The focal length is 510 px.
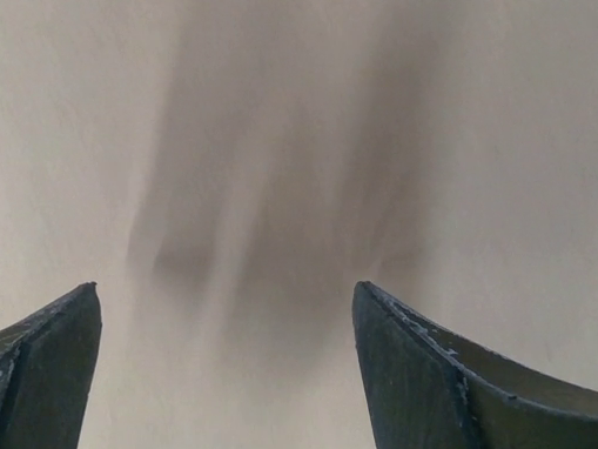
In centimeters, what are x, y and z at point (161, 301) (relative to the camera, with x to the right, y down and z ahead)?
(-5.0, 2.8, 17.9)

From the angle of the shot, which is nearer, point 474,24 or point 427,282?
point 474,24

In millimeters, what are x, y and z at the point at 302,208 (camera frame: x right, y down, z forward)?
(1, -5, 166)

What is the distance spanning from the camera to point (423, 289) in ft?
0.57

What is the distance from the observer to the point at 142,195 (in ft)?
0.55

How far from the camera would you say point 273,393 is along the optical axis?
0.603 ft

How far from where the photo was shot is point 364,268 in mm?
171

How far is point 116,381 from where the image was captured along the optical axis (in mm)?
189

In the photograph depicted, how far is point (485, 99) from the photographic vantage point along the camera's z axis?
15.5 centimetres

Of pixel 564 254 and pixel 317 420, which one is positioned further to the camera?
pixel 317 420

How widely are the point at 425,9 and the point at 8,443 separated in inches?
5.78

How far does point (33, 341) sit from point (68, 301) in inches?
1.00

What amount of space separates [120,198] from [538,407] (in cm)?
13.9

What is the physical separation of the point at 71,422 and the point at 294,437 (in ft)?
0.32

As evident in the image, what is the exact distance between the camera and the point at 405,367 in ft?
0.35

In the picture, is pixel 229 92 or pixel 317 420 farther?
pixel 317 420

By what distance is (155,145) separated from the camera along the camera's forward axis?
16.3cm

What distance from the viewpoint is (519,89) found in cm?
15.4

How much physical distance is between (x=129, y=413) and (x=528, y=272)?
152 millimetres

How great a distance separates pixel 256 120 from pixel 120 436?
0.14m

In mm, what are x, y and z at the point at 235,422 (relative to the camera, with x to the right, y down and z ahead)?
(-24, 74, 188)
